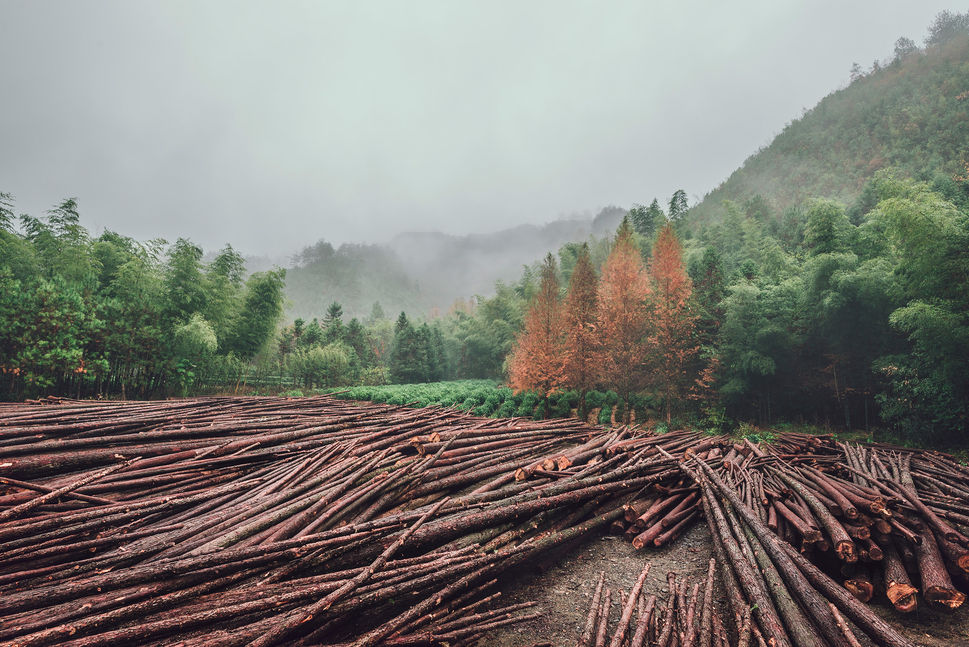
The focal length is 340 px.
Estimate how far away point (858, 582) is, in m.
2.973
